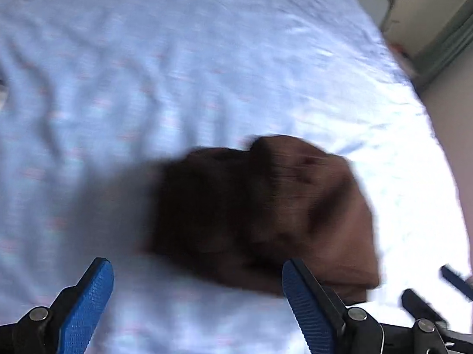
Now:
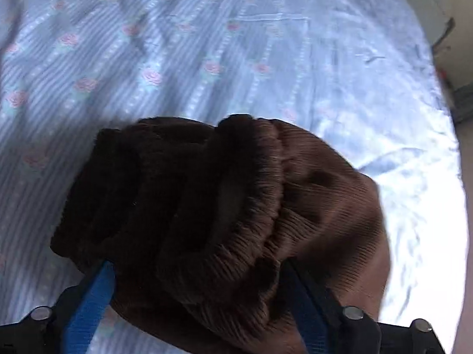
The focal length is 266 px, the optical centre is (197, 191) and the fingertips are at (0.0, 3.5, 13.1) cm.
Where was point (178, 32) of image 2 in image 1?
[182, 86]
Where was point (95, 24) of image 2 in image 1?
[117, 89]
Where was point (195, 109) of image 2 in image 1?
[210, 140]
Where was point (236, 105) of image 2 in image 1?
[236, 130]
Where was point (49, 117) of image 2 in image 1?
[109, 164]
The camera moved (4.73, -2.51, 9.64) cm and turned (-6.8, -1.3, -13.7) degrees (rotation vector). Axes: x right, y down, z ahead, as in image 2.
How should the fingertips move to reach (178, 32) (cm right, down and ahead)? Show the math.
In image 1: (182, 86)
Lens distortion: too large to triangulate
Depth by eye ~ 26.4 cm
Right of the camera ~ -2.1 cm
Down from the camera ~ -18.1 cm
From the fingertips = (right, down, depth) - fingertips = (-2.1, -18.1, 26.4) - (0.0, 3.5, 13.1) = (-2.1, -21.6, 13.3) cm
Would closing now pinch that exact spot? no
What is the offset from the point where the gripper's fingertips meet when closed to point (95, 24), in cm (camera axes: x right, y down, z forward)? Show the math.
In image 1: (117, 89)
Lens distortion: too large to triangulate
Depth by eye ~ 23.2 cm
Right of the camera ~ -11.1 cm
Down from the camera ~ -18.2 cm
From the fingertips = (right, down, depth) - fingertips = (-11.1, -18.2, 23.2) - (0.0, 3.5, 13.1) = (-11.1, -21.7, 10.1) cm
Would closing now pinch that exact spot? no
